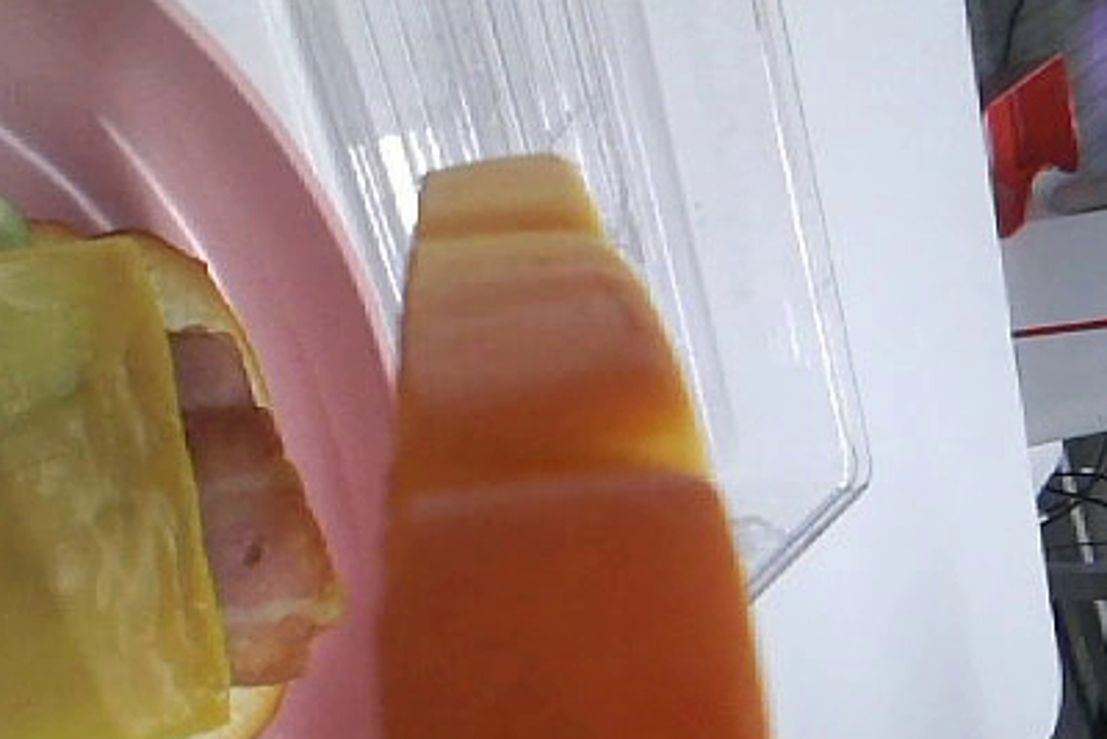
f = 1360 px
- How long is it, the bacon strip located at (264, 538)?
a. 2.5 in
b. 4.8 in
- a
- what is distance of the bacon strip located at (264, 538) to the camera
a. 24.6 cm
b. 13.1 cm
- a
